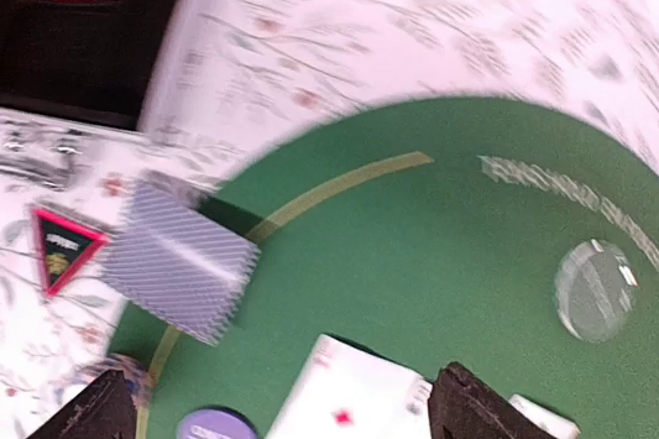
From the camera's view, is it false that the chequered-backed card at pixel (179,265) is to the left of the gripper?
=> No
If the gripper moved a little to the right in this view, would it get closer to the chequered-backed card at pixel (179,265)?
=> No
